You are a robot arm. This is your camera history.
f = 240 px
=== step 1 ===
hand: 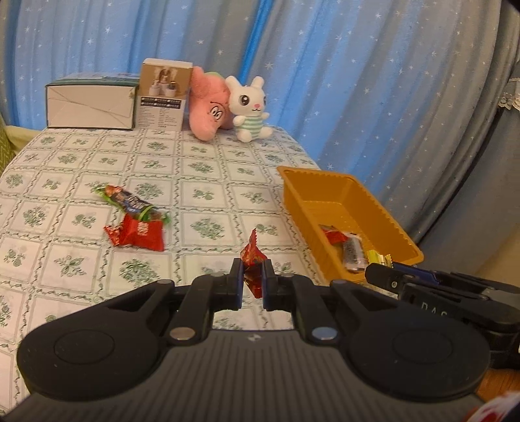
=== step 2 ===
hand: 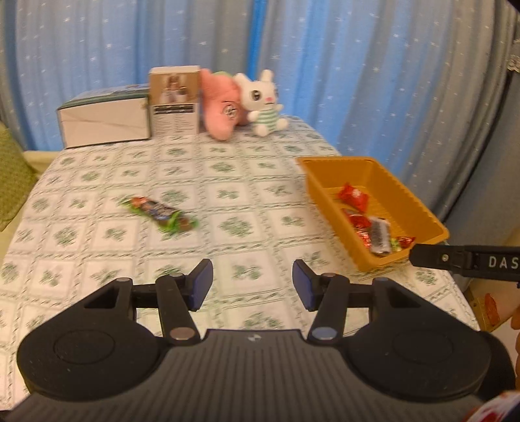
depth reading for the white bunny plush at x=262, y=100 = 0.610 m
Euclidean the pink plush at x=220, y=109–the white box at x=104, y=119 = 0.320 m
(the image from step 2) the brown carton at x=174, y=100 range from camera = 0.573 m
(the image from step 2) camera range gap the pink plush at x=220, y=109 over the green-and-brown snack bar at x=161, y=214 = 0.245 m
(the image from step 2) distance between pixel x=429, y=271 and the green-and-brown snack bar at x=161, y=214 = 0.480 m
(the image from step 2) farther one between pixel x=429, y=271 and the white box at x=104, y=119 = the white box at x=104, y=119
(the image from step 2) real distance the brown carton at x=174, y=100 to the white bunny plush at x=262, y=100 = 0.235 m
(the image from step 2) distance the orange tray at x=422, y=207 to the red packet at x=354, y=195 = 0.144 m
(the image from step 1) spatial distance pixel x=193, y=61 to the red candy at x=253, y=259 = 0.839 m
